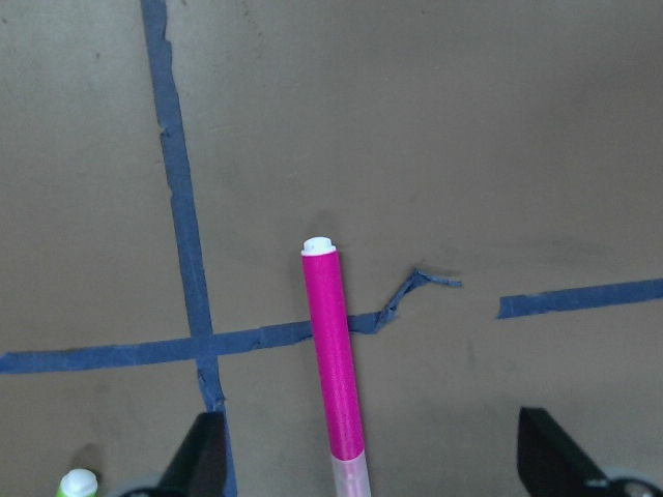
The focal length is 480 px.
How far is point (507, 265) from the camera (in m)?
0.218
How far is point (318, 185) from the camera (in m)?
0.210
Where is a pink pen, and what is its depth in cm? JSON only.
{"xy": [321, 264], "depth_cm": 20.3}
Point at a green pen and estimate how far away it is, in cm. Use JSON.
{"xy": [79, 481], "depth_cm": 20.9}
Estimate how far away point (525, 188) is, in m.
0.215
